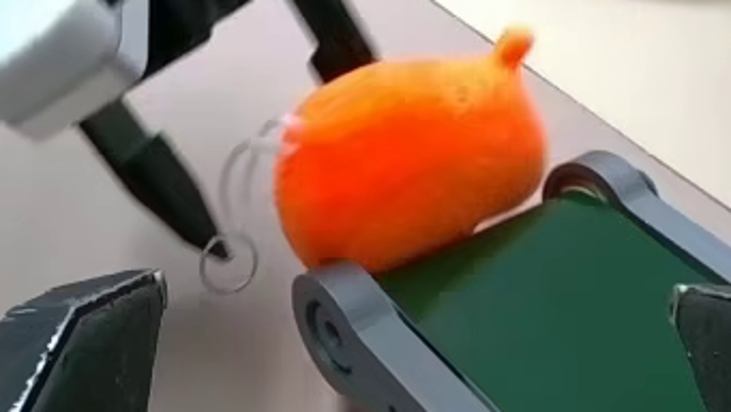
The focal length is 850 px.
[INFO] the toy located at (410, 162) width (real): 5.8cm.
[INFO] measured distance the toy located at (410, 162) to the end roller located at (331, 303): 4.7cm.
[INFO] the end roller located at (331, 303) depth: 23.5cm.
